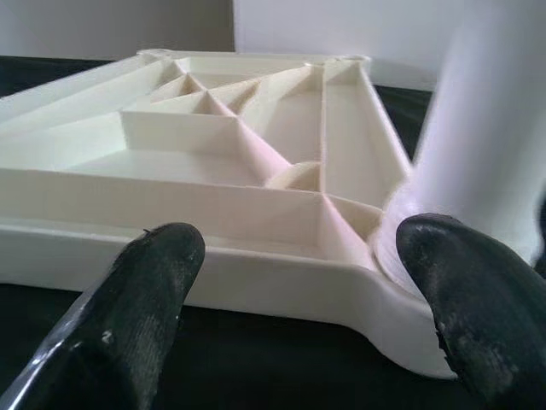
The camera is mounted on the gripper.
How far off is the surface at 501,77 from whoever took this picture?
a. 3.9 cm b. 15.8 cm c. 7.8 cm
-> c
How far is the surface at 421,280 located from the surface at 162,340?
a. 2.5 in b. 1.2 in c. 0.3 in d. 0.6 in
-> a
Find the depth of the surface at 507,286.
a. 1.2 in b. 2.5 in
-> b
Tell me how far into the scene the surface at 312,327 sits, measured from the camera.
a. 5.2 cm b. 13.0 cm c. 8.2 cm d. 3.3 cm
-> b
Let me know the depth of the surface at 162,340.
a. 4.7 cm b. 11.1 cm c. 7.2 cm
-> c
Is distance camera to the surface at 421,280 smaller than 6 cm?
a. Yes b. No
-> b
